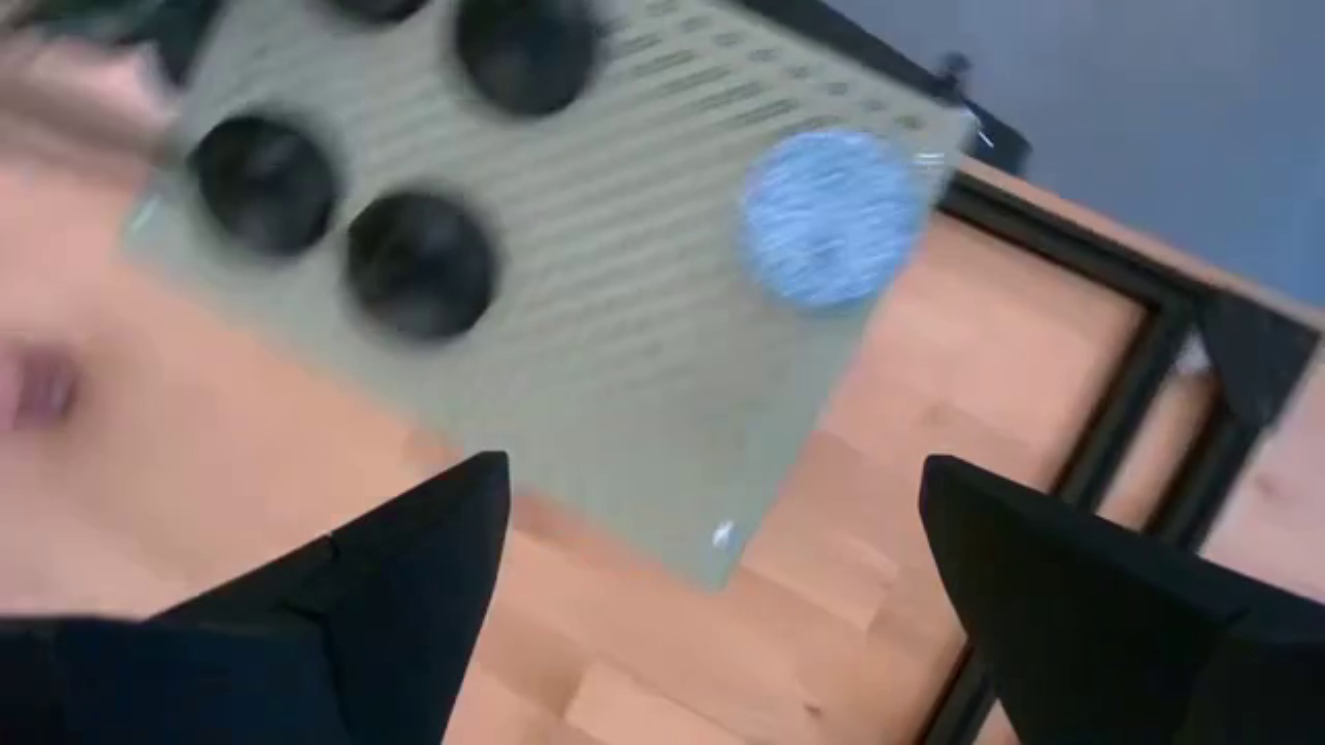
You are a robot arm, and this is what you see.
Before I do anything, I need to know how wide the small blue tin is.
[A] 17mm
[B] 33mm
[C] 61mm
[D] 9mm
C
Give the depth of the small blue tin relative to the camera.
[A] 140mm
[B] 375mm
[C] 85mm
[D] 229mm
D
